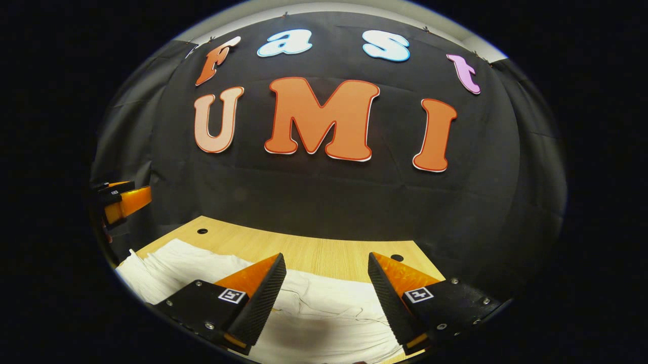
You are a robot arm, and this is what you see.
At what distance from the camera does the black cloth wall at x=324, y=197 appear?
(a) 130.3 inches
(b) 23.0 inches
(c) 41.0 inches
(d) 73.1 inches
b

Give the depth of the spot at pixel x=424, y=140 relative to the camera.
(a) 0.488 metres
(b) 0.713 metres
a

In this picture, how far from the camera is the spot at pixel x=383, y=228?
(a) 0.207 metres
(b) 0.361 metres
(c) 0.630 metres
c

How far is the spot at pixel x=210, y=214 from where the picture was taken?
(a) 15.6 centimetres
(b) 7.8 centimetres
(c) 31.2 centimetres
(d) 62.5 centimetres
d

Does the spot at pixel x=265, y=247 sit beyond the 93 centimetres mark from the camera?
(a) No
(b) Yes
a

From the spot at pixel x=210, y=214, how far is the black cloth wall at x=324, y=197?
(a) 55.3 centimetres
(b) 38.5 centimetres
a

